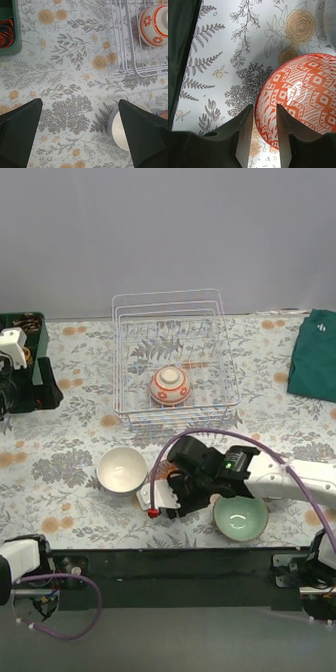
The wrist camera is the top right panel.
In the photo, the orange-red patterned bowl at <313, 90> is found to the right of the gripper.
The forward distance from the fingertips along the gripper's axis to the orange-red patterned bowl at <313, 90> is 1.6 in.
